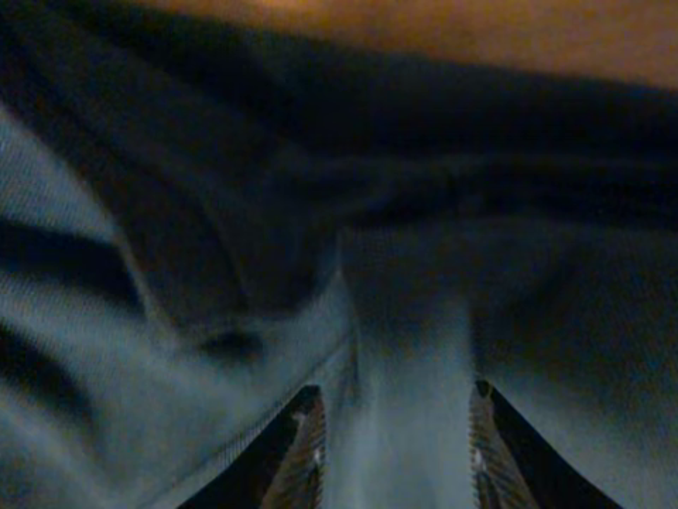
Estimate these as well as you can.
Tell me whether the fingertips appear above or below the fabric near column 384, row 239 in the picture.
Below.
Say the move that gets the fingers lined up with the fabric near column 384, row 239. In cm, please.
0.2 cm left; 2.8 cm up.
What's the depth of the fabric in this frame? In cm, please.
11.0 cm.
